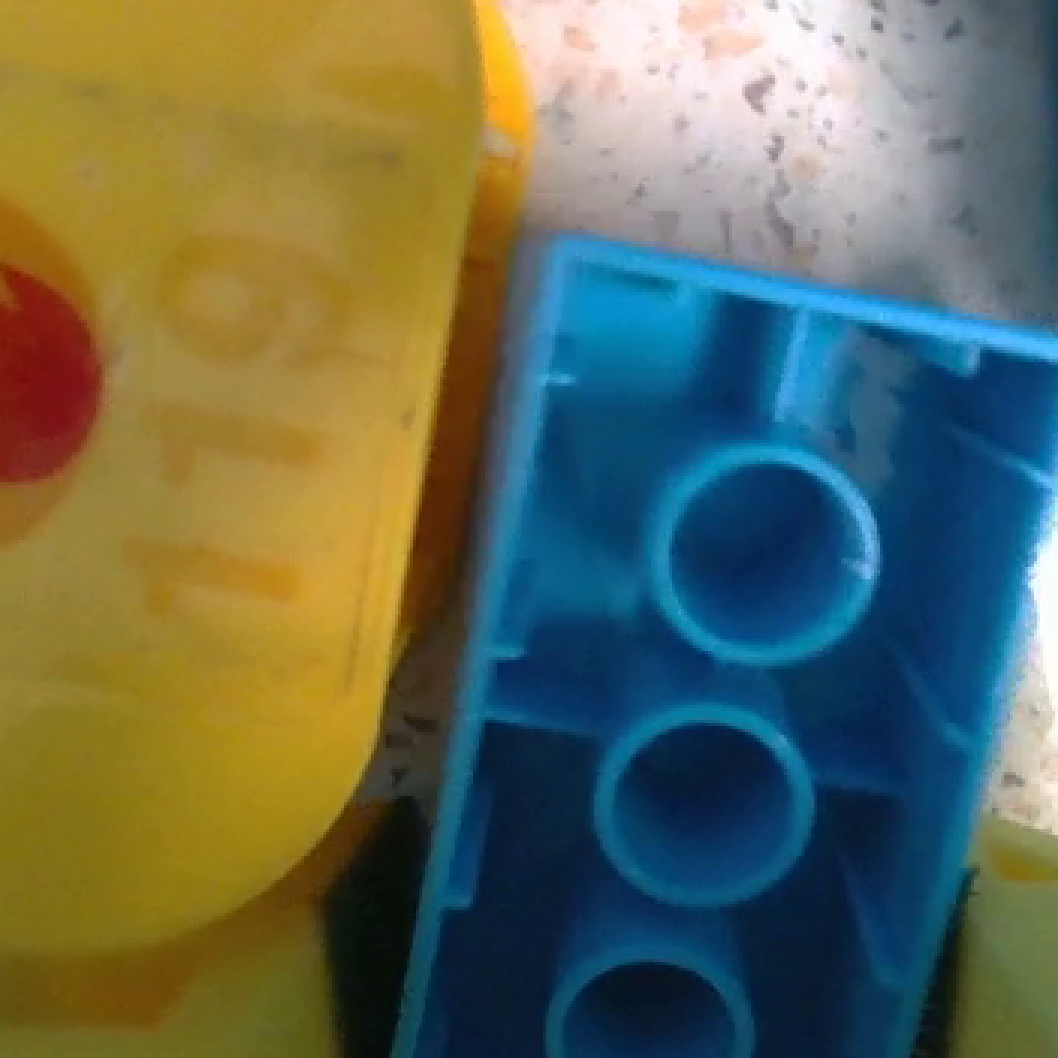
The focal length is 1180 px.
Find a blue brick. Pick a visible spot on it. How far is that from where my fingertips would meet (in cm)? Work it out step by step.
Where the fingertips would meet: pixel (645, 863), depth ≈ 9.3 cm
Blue brick: pixel (613, 932), depth ≈ 6.7 cm
Ahead = object depth - fingertip depth = 6.7 - 9.3 = -2.6 cm
Right of the fingertips ≈ -0.2 cm
Down from the fingertips ≈ -0.6 cm
Total distance = sqrt(ahead^2 + right^2 + down^2) = sqrt((-2.6)^2 + (-0.2)^2 + (-0.6)^2) = 2.7 cm
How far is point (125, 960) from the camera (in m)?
0.07
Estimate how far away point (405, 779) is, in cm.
9.3
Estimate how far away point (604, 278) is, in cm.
6.6
